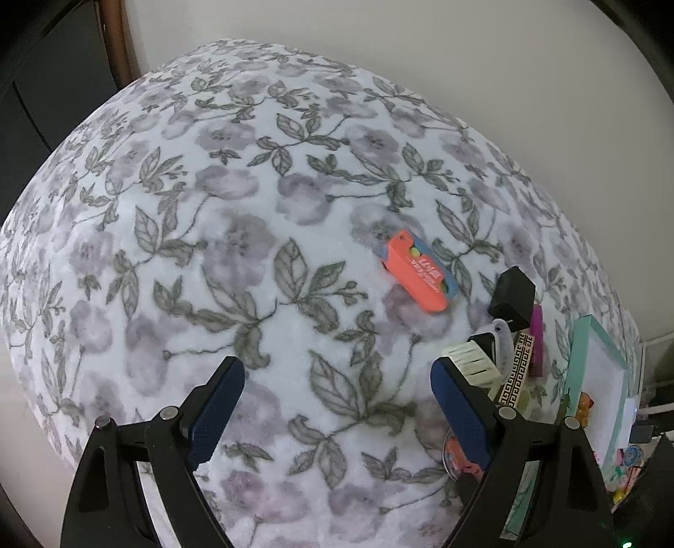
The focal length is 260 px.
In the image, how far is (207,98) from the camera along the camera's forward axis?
0.252 m

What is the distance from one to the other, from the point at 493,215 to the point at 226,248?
0.278m

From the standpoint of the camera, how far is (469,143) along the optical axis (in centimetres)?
29.3

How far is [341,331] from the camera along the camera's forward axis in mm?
190

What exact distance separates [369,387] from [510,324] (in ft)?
0.490

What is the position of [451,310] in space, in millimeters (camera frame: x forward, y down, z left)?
(210, 18, -101)

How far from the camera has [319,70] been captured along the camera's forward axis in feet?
0.995

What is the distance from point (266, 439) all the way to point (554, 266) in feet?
1.222

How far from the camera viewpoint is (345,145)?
9.80 inches

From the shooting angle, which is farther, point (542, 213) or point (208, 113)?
point (542, 213)

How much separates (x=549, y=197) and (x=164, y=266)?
533 mm

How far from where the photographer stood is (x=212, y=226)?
7.72 inches

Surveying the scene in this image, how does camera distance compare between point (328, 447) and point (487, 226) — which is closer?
point (328, 447)

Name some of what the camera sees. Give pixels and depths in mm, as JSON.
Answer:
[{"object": "flowered cloth", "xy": [236, 236], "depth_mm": 197}]

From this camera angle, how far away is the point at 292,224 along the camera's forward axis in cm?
21.0

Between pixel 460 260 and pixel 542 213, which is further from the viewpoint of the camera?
pixel 542 213

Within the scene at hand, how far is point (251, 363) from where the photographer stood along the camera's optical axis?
172 mm

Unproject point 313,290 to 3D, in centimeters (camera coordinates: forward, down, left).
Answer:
(19.5, 0.1, 1.7)
